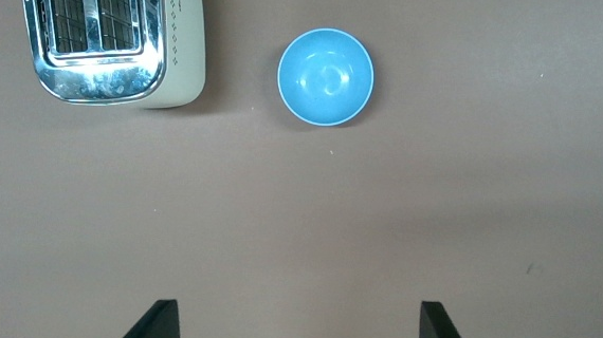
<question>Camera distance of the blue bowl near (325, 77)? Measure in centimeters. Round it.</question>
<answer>approximately 61cm</answer>
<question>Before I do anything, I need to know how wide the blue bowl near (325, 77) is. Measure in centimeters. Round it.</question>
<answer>approximately 14cm</answer>
